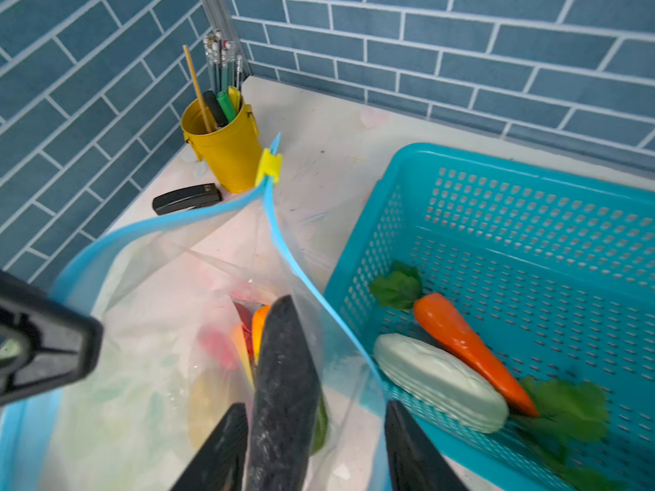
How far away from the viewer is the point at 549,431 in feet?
0.879

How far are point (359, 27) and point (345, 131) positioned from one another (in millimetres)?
146

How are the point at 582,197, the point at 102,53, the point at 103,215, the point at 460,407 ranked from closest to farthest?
1. the point at 460,407
2. the point at 582,197
3. the point at 102,53
4. the point at 103,215

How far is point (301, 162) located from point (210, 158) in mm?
150

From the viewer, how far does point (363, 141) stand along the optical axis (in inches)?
19.40

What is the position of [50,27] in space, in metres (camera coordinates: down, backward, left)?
(-0.281, -0.376, 0.382)

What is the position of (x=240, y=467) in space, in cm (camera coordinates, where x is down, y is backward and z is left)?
(6.4, -8.3, 2.7)

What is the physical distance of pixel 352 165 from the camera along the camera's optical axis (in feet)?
1.541

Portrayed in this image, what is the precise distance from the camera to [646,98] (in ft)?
1.188

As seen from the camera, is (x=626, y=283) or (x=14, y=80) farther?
(x=14, y=80)

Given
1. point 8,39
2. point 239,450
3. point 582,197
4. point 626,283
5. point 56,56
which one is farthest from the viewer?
point 56,56

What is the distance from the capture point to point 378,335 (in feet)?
1.116

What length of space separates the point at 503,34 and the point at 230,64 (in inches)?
13.82

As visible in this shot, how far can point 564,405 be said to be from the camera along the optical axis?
0.927 ft

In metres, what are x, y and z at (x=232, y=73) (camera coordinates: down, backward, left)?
(-0.213, -0.374, 0.127)

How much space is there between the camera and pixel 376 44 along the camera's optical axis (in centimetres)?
47.5

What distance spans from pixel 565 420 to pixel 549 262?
15.9cm

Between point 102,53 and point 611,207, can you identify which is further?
point 102,53

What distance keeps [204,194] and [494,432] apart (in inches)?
18.48

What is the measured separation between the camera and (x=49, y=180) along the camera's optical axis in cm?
42.5

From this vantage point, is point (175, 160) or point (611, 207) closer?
point (611, 207)

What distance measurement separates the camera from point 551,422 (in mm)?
273

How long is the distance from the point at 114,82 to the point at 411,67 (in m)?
0.494
